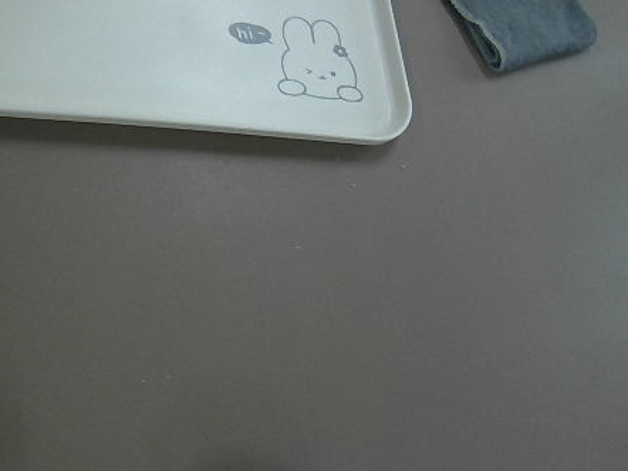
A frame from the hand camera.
Q1. Checking: how far is the spot at pixel 489,30 from the spot at pixel 27,180? Give it in cm. Digits only.
A1. 34.7

Q2. Tell me which of the spot at pixel 303,288 and the spot at pixel 510,277 is more distant from the lens.
A2. spot at pixel 510,277

Q3. Which lies at the greater depth: the spot at pixel 27,180 or the spot at pixel 611,283?
A3. spot at pixel 611,283

Q4. Guess how far the spot at pixel 489,30 is from the lens. Give it in cm. Digits only.
A4. 50.3

Q5. Estimate how far the spot at pixel 385,230 lies from the spot at pixel 39,190 in the physical scene. Give it in cm. Digits only.
A5. 20.1

Q6. What's the distance from my viewpoint to the spot at pixel 39,190? Give it in cm. Digits only.
A6. 33.2

Q7. Please report the distance between the lens and the spot at pixel 385,230. Give it in cm. Digits only.
A7. 40.9

